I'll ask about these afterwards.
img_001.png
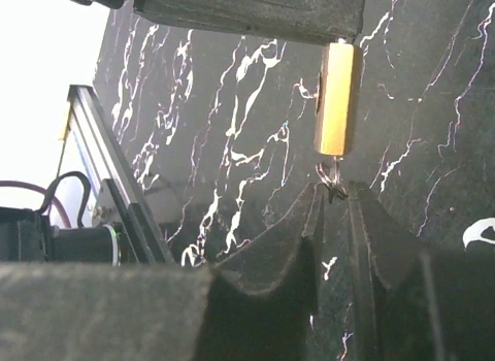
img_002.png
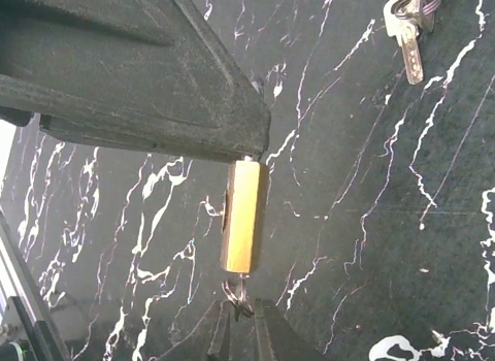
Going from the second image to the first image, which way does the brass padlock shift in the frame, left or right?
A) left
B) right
B
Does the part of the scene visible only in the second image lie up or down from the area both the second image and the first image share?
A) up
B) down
A
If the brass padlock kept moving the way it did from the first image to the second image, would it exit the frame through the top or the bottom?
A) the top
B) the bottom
B
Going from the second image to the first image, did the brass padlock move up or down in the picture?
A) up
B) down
A
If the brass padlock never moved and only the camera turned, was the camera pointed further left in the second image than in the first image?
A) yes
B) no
B
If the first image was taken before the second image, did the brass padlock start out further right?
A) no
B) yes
B
